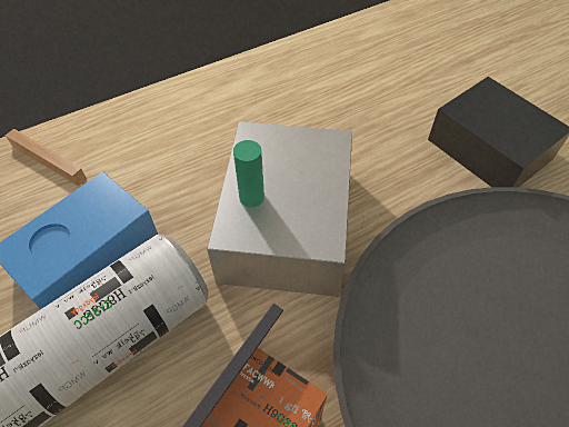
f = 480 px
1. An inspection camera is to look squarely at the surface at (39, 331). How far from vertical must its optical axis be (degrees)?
6°
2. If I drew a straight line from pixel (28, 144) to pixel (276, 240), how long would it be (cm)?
23.1 centimetres
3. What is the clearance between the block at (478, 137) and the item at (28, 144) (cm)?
27.9 centimetres
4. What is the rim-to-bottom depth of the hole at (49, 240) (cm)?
0.3 centimetres
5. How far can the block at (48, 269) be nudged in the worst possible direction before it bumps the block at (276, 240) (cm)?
4.7 centimetres
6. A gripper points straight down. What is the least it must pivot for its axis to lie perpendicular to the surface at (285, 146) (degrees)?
0°
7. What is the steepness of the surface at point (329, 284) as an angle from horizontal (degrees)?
90°
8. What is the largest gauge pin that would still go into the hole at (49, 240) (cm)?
2.5 centimetres
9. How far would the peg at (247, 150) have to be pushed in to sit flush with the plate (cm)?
4.4 centimetres
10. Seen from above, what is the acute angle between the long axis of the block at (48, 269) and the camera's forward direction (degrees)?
42°
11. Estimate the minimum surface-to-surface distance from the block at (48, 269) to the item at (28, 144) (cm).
3.5 centimetres
